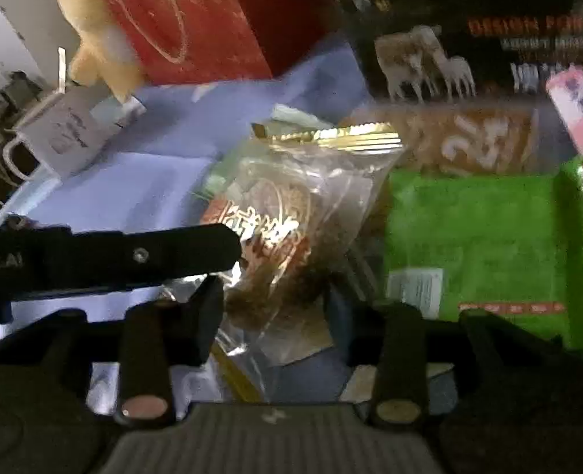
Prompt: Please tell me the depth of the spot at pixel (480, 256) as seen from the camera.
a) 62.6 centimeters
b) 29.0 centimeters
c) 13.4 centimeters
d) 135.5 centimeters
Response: c) 13.4 centimeters

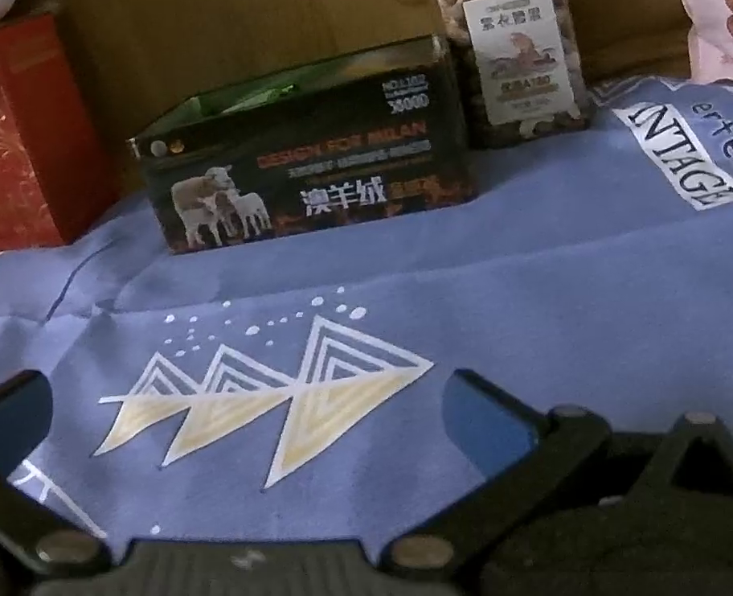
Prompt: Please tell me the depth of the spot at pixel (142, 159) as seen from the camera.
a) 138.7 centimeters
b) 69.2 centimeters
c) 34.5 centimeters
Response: c) 34.5 centimeters

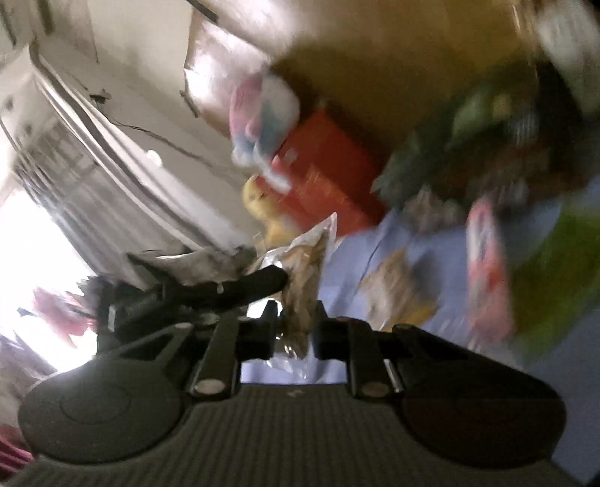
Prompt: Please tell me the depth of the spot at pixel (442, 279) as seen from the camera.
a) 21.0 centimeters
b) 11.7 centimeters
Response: a) 21.0 centimeters

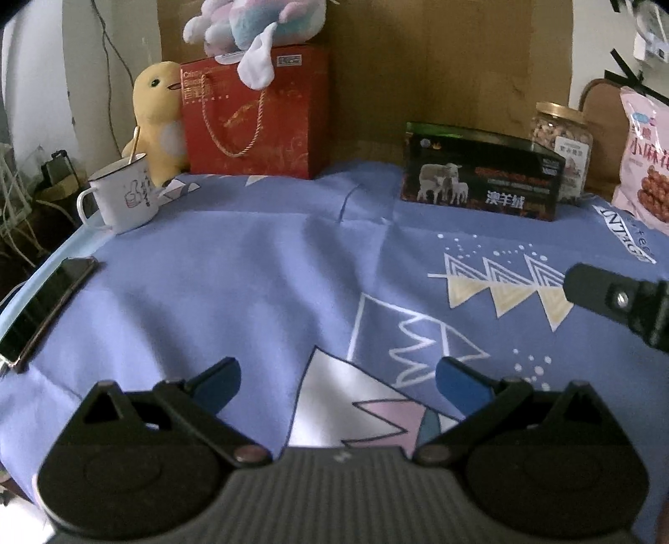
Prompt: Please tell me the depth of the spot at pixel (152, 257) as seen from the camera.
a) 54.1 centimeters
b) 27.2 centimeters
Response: b) 27.2 centimeters

